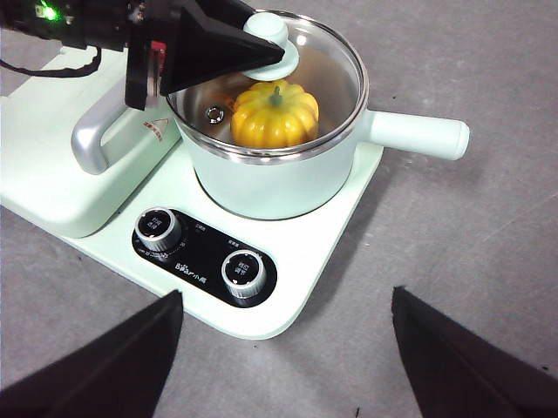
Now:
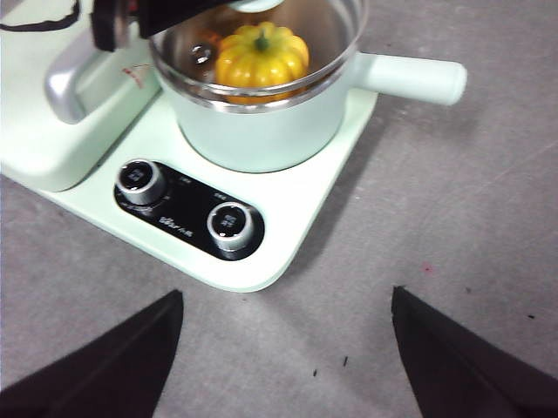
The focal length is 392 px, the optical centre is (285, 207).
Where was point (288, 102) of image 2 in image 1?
[301, 155]
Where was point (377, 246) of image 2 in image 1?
[388, 293]
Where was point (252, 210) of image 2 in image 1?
[264, 257]
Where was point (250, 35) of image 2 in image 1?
[265, 91]
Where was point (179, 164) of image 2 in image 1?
[195, 212]
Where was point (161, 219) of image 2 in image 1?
[177, 266]
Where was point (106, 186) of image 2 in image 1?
[125, 233]
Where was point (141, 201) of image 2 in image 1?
[158, 248]
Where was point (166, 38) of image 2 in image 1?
[187, 97]
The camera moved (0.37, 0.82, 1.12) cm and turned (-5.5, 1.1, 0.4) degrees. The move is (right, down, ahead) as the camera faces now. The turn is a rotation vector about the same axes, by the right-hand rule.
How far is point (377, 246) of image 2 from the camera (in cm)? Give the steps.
In image 1: (388, 293)
Lens distortion: small
With the camera's turn undone = (388, 293) rotated by (5.5, -1.1, -0.4) degrees = (379, 253)
Parallax in y = 253 - 246 = 7 px, too small to triangulate
Estimated depth ~ 35.9 cm
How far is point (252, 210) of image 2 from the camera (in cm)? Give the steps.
In image 1: (264, 257)
Lens distortion: small
With the camera's turn undone = (264, 257) rotated by (5.5, -1.1, -0.4) degrees = (257, 219)
Parallax in y = 219 - 210 = 9 px, too small to triangulate
Estimated depth ~ 31.4 cm
